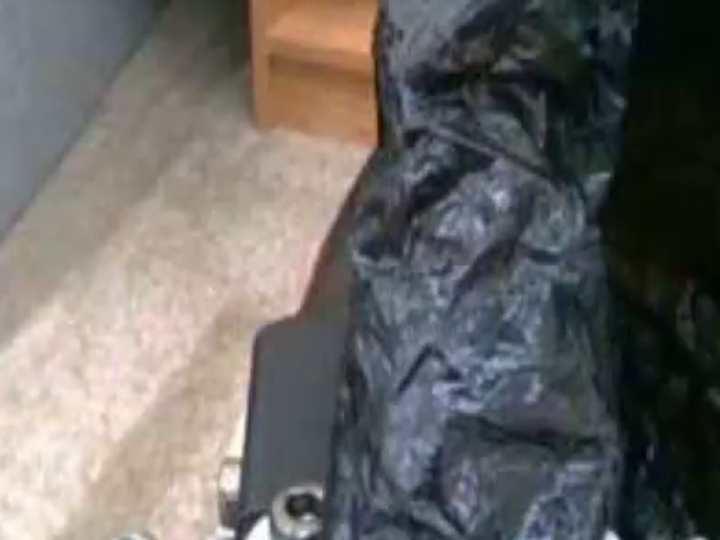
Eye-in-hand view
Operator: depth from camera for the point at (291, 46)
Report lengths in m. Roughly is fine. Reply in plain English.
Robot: Looking through the camera, the point at (291, 46) is about 0.76 meters away.
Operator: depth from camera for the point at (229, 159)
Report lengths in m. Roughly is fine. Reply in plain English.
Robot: Looking through the camera, the point at (229, 159) is about 0.75 meters away.
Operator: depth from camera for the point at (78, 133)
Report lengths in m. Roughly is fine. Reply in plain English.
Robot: Looking through the camera, the point at (78, 133) is about 0.76 meters away.
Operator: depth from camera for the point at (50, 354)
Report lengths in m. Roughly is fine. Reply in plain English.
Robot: Looking through the camera, the point at (50, 354) is about 0.57 meters away.
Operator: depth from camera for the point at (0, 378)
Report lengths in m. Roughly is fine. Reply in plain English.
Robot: Looking through the camera, the point at (0, 378) is about 0.55 meters away.
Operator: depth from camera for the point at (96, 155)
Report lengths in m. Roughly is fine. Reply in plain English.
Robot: Looking through the camera, the point at (96, 155) is about 0.75 meters away.
